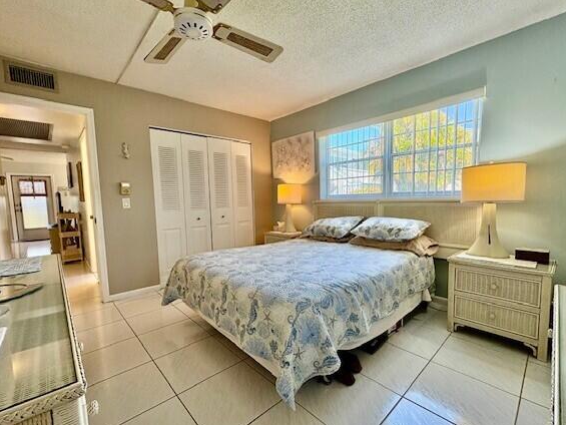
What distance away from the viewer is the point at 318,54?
2.54m

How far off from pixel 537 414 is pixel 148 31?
3573 mm

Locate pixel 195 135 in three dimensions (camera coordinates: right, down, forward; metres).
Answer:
(-1.20, -1.05, 3.72)

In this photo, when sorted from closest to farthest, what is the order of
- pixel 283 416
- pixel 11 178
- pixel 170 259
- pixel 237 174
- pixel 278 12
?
1. pixel 283 416
2. pixel 278 12
3. pixel 170 259
4. pixel 237 174
5. pixel 11 178

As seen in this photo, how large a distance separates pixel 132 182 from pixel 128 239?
0.68 m

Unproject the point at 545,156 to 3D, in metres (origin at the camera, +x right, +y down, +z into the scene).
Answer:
(2.07, -0.43, 2.07)

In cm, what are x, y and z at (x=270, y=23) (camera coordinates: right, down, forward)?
(-9, -145, 210)

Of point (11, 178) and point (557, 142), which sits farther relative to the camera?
point (11, 178)

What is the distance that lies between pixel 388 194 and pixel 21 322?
308 centimetres

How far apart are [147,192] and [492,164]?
354 cm

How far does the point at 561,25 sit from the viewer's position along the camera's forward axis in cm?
199

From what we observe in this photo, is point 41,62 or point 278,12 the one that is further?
point 41,62

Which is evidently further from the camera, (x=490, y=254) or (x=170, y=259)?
(x=170, y=259)

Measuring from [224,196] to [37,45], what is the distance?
2.39m

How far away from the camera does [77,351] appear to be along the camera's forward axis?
0.66 metres

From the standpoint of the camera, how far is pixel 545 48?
2.06 m

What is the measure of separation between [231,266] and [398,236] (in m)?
1.54

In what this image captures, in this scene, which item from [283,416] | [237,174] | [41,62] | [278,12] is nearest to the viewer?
[283,416]

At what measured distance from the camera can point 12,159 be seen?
7.35 m

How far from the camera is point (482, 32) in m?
2.23

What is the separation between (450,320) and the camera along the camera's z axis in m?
2.16

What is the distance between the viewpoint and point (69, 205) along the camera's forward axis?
6.25m

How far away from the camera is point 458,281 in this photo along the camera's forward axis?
2.12m
